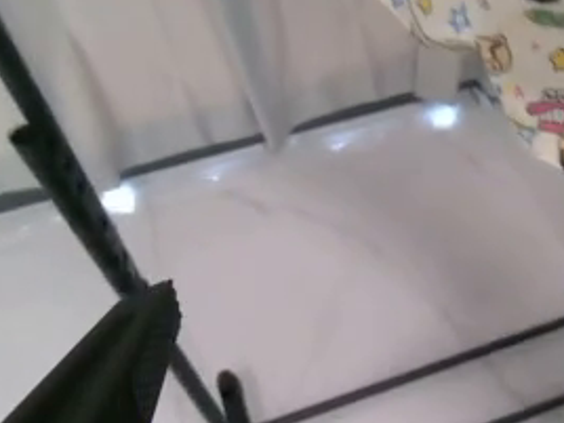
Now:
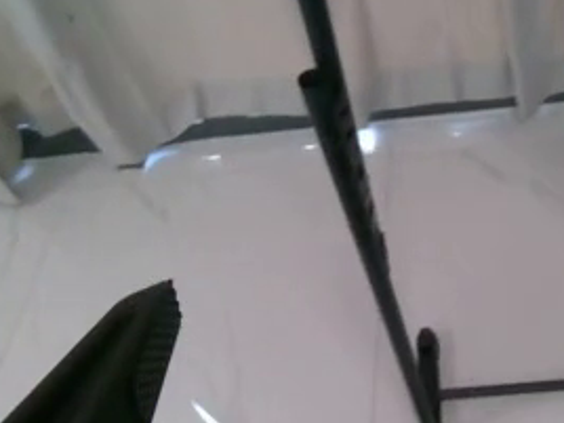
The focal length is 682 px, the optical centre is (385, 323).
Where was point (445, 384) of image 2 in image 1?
[255, 420]
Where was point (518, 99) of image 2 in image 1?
[266, 134]
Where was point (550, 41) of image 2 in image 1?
[282, 75]
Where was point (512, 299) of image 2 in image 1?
[302, 323]
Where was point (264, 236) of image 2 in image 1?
[30, 317]
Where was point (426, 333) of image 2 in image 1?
[225, 376]
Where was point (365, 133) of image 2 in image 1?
[117, 191]
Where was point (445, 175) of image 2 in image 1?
[210, 218]
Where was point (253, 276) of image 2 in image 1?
[27, 362]
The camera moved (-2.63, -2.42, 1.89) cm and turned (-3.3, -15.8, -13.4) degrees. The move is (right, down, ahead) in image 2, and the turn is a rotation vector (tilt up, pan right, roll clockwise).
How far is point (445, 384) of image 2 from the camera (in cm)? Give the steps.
Same point in image 1: (255, 420)
Lens distortion: small
With the camera's turn undone = (255, 420) rotated by (3.3, 15.8, 13.4) degrees = (429, 369)
Parallax in x = 429 − 445 = -16 px
Pixels from centre = 429 − 385 = 44 px
Depth = (focal length × move right − pixels from centre × move ahead) / parallax = (682 × (-2.63) − 44 × 1.89) / (-16) = (-1793.66 − 83.16) / (-16) = -1876.82 / (-16) = 117.3 cm
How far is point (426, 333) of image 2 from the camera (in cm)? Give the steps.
Same point in image 1: (225, 376)
Lens distortion: small
With the camera's turn undone = (225, 376) rotated by (3.3, 15.8, 13.4) degrees = (411, 320)
Parallax in x = 411 − 426 = -15 px
Pixels from centre = 411 − 385 = 26 px
Depth = (focal length × move right − pixels from centre × move ahead) / parallax = (682 × (-2.63) − 26 × 1.89) / (-15) = (-1793.66 − 49.14) / (-15) = -1842.8 / (-15) = 122.9 cm
